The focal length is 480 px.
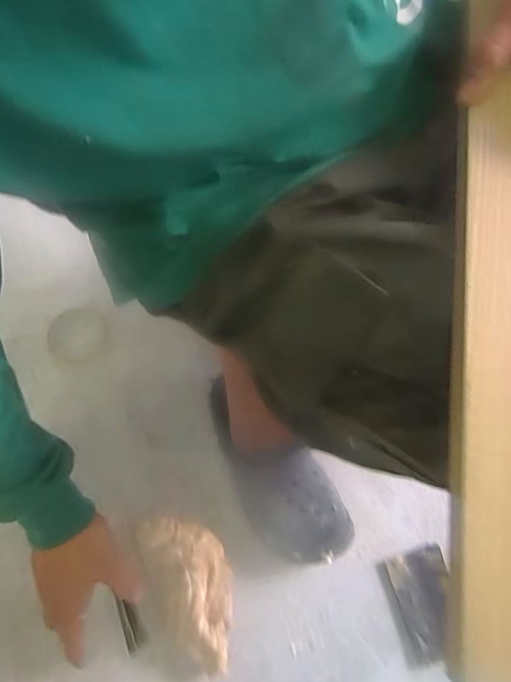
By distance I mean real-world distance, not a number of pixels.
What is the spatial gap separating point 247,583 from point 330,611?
10.2cm

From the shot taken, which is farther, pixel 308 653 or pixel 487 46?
pixel 308 653

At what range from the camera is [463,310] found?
26.1 cm

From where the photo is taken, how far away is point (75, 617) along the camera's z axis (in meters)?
0.428

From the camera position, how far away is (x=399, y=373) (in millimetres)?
298

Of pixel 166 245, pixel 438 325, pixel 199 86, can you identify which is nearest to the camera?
pixel 199 86

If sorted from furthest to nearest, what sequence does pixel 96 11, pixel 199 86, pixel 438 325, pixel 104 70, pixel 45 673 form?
1. pixel 45 673
2. pixel 438 325
3. pixel 199 86
4. pixel 104 70
5. pixel 96 11

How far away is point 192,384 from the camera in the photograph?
66.5 cm

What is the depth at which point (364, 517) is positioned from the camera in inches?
24.03

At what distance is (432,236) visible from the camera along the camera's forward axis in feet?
0.966

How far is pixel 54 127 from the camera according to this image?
8.91 inches

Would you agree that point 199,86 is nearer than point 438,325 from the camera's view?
Yes

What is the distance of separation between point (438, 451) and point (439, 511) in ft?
1.194

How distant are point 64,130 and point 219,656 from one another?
527 millimetres

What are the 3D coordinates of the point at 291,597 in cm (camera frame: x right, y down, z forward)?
(4.3, 30.3, 57.7)

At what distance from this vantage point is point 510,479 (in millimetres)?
229

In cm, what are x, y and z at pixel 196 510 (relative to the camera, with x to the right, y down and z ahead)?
(-7.3, 21.0, 60.4)

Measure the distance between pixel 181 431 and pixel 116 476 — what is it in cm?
9.9

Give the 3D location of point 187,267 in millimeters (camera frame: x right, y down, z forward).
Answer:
(-45, -48, 321)

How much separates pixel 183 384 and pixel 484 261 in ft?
1.540

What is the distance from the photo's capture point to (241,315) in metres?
0.328

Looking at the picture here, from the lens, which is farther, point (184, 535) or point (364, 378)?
point (184, 535)

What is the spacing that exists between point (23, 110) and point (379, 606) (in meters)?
0.599
